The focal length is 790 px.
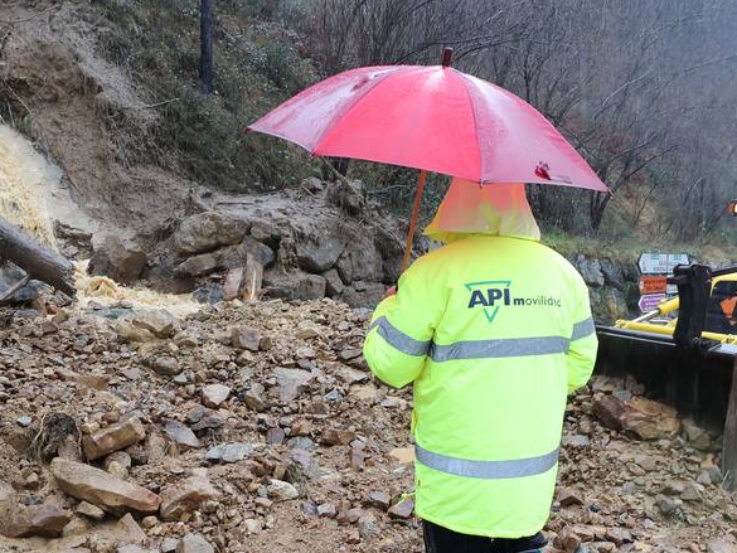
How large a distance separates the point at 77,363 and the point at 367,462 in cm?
201

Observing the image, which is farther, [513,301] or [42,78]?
[42,78]

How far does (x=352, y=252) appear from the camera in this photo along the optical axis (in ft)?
33.5

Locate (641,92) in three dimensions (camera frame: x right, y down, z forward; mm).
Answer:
(5778, -3879, 17240)

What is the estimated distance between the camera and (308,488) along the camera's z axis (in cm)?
408

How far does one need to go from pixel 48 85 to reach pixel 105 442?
7850mm

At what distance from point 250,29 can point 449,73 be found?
14.0 meters

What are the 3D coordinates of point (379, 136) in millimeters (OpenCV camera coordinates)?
(28, -383, 2213)

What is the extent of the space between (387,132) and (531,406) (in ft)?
2.88

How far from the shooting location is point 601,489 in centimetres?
458

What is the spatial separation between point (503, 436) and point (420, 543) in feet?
5.08

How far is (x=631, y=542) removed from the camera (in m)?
3.90

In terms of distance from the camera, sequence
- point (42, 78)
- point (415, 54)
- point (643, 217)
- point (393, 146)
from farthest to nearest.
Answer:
1. point (643, 217)
2. point (415, 54)
3. point (42, 78)
4. point (393, 146)

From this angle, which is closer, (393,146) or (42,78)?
(393,146)

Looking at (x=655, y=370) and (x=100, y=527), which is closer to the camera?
(x=100, y=527)

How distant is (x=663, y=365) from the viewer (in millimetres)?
5392

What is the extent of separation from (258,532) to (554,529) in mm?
1477

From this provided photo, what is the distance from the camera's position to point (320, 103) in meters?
2.56

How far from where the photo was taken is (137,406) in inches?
177

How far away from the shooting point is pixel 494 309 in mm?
2244

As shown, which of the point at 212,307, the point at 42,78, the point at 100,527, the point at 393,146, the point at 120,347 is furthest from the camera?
the point at 42,78

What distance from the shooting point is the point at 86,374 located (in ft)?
15.5

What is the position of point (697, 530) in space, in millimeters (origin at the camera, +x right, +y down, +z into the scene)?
(1755, 1368, 4251)
